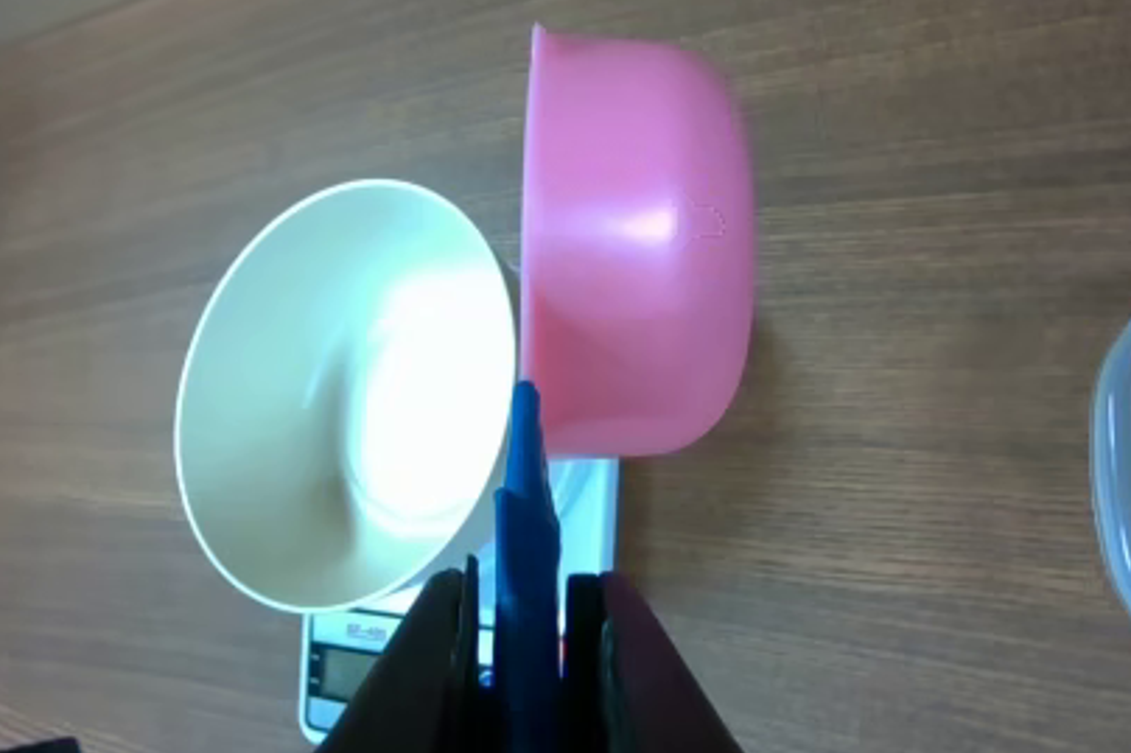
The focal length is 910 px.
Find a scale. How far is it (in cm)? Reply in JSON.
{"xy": [342, 634], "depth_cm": 40.9}
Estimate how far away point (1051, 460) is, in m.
0.311
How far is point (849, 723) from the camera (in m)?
0.319
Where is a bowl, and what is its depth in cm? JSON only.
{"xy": [351, 359], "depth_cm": 42.5}
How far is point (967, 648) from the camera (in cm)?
30.8
